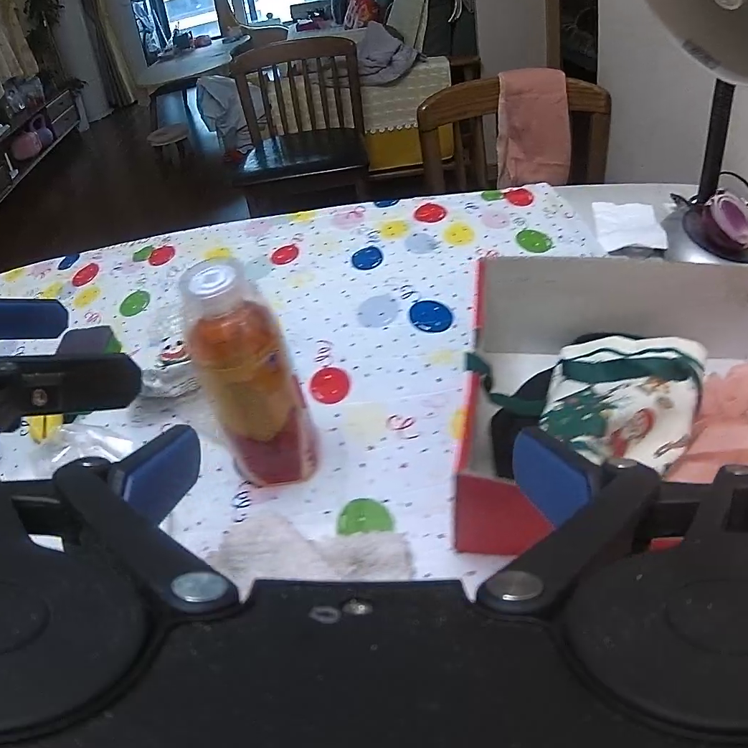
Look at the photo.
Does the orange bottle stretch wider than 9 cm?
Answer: No.
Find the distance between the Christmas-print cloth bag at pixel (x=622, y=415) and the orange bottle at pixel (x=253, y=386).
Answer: 24 cm.
